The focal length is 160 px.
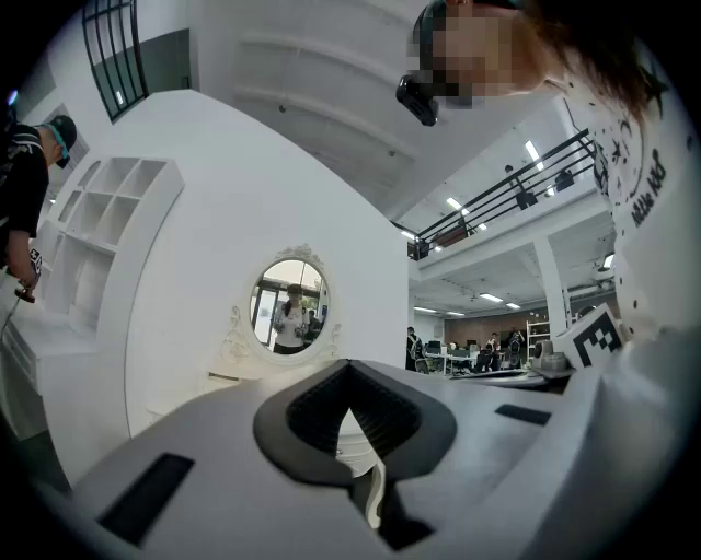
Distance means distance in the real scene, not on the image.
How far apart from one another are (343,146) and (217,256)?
15.520 feet

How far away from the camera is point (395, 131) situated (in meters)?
3.30

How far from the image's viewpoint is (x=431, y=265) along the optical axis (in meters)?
3.61

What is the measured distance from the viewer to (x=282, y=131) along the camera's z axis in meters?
3.40

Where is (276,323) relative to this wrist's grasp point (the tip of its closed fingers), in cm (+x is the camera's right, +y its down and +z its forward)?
(-42.7, 19.1, 77.0)

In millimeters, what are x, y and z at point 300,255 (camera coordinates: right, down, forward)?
(-304, -154, 984)

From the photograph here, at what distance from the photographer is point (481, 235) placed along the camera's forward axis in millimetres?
2405

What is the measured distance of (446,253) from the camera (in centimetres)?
315.2

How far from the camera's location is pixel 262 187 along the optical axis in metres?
1.02

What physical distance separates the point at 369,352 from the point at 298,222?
3.309 ft

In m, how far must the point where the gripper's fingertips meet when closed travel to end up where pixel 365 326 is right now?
1.02

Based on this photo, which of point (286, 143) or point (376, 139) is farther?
point (376, 139)

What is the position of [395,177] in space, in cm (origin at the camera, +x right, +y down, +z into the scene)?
(139.5, -315.7, 450.6)

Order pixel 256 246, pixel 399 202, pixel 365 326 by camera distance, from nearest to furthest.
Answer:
pixel 256 246, pixel 365 326, pixel 399 202

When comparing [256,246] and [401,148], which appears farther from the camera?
[401,148]

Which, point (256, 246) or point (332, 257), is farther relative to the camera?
point (332, 257)

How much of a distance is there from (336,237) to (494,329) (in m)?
7.76

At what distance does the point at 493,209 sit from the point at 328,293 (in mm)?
4038

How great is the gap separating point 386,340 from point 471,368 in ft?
18.47

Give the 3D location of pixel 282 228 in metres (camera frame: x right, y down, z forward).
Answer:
(-0.445, -0.342, 1.008)

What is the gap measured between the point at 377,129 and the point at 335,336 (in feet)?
16.08

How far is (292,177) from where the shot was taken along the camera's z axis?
1153 millimetres

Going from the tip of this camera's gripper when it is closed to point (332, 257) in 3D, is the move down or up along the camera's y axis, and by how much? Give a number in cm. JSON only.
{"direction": "up", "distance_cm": 20.8}

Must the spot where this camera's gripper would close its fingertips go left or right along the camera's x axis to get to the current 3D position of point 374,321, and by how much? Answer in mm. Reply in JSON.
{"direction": "right", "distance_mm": 158}

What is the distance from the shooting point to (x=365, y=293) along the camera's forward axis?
3.793 feet

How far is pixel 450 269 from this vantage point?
310.8 centimetres

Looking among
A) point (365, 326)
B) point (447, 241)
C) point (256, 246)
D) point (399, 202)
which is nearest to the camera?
point (256, 246)
